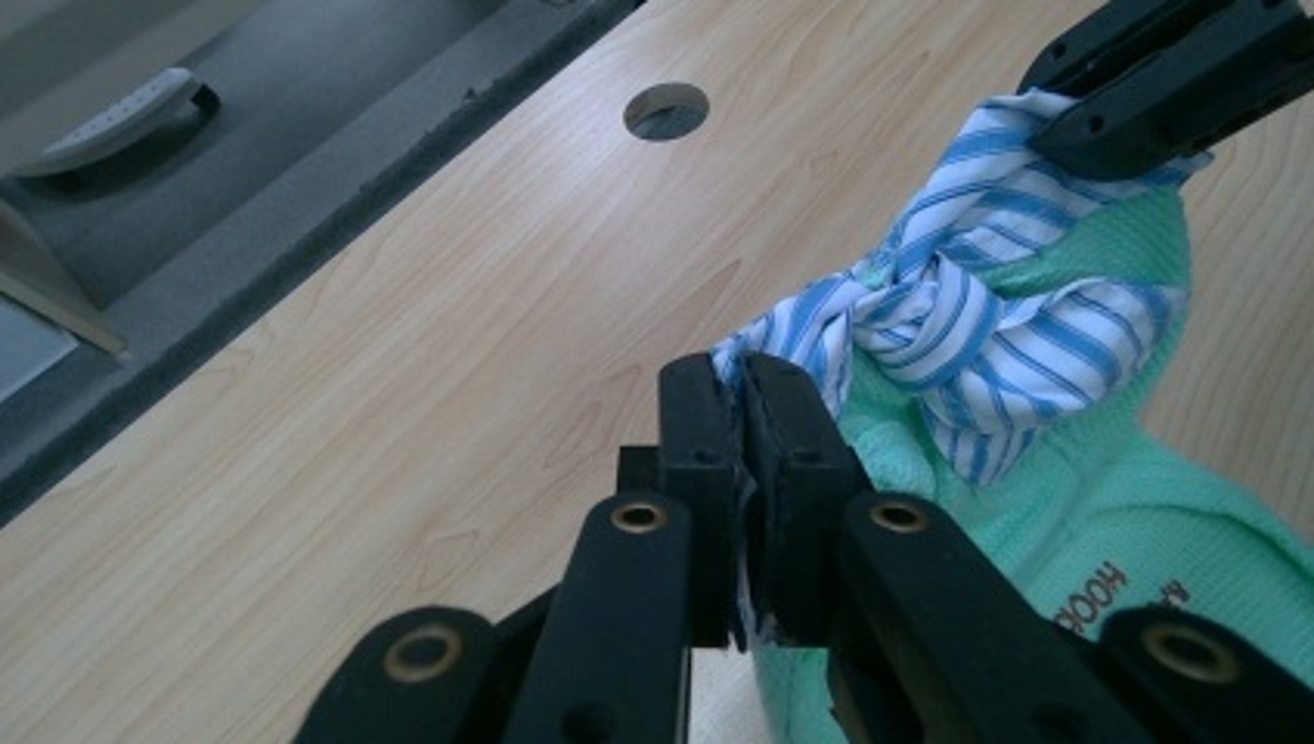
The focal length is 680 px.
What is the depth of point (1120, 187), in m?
0.130
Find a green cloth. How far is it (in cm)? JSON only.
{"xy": [1111, 525], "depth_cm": 20.6}
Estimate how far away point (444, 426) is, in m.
0.303
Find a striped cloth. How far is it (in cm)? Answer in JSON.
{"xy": [1005, 364], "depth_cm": 11.7}
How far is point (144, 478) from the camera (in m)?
0.316
